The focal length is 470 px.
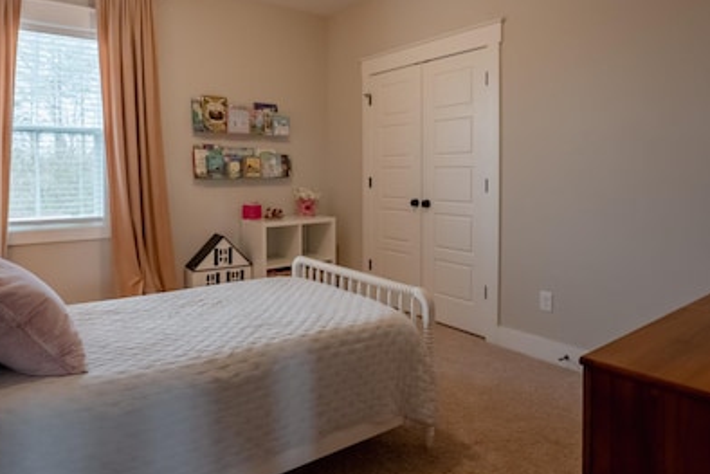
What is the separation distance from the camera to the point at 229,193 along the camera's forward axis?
4064 millimetres

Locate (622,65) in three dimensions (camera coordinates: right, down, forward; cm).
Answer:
(150, -98, 270)

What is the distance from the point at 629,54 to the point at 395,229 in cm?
212

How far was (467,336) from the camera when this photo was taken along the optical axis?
3651 millimetres

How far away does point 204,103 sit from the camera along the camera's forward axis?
3.77m

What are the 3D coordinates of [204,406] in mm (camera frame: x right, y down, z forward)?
(-482, 524, 1537)

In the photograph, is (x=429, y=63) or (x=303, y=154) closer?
(x=429, y=63)

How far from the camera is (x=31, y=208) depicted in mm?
3156

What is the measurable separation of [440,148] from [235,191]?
70.6 inches

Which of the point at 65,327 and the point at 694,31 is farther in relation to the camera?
the point at 694,31

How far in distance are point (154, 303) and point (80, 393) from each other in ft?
2.86

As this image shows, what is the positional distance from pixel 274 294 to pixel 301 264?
1.83 ft

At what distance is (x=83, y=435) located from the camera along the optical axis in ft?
4.38

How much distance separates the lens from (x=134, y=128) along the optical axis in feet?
10.9

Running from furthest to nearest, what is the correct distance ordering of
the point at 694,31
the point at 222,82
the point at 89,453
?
the point at 222,82, the point at 694,31, the point at 89,453

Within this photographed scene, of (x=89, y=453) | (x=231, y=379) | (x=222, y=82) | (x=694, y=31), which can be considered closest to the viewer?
(x=89, y=453)

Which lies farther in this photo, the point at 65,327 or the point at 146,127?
the point at 146,127

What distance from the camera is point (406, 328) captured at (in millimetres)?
2077

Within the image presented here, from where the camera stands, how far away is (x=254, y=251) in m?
3.97

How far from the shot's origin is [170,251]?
11.8ft

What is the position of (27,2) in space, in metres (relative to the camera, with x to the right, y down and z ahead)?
(-2.24, -1.60, 2.90)

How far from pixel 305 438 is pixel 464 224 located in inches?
87.3

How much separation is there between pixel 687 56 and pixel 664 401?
227 centimetres
